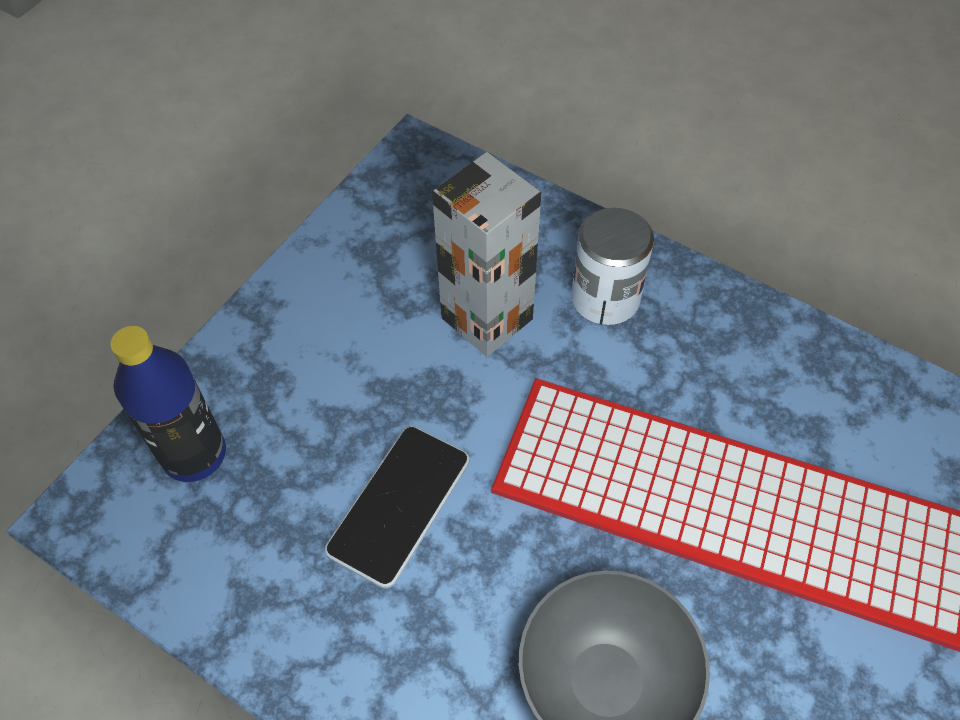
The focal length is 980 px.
> Let me know the depth of pixel x=209, y=386.
100.3 centimeters.
> How far is the phone @ x=397, y=506 from the box @ x=486, y=251?
25.4 centimeters.
> In this picture, how far from the camera is the phone @ x=397, y=506?
92.3 centimeters.
> Pixel x=574, y=443 to the can @ x=611, y=265, how far?
17.6 centimeters.
> What's the depth to the bowl @ x=613, y=652?
85.3 centimeters.
> What distance separates the can @ x=611, y=265 from the camera?
94.7 centimeters.
